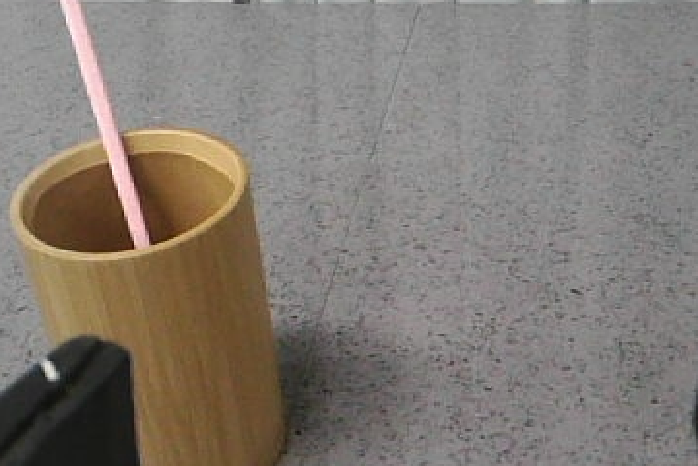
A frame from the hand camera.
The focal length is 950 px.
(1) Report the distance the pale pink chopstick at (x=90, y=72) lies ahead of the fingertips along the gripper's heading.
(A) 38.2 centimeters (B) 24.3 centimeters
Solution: (B) 24.3 centimeters
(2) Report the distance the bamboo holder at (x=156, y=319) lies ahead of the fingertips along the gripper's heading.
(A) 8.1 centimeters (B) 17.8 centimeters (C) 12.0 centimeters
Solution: (B) 17.8 centimeters
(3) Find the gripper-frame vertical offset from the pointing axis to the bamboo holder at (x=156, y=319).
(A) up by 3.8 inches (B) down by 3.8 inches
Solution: (B) down by 3.8 inches
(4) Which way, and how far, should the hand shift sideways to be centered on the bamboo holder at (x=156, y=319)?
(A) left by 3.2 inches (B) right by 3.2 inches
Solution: (A) left by 3.2 inches
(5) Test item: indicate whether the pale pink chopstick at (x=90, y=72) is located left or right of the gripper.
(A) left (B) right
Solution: (A) left
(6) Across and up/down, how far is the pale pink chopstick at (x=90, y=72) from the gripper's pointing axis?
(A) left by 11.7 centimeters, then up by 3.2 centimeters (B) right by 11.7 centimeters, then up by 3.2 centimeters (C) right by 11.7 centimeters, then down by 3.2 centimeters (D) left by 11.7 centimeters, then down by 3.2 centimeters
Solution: (D) left by 11.7 centimeters, then down by 3.2 centimeters
